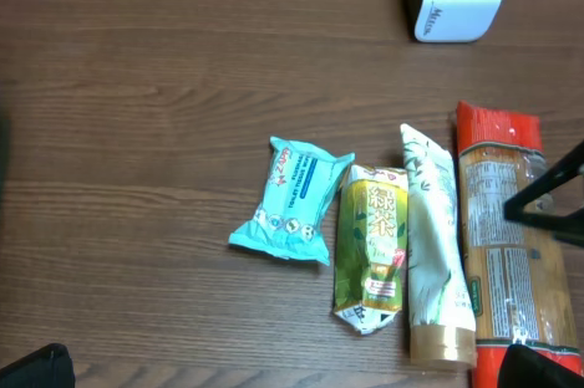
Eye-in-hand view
Follow the gripper's pointing line: does it get within 3 centimetres of the packet at (282, 231)?
No
How far forward, along the gripper's axis, is the packet at (282, 231) from the tips of the jaws? Roughly is fine. Don't use digits.
Twenty-three centimetres
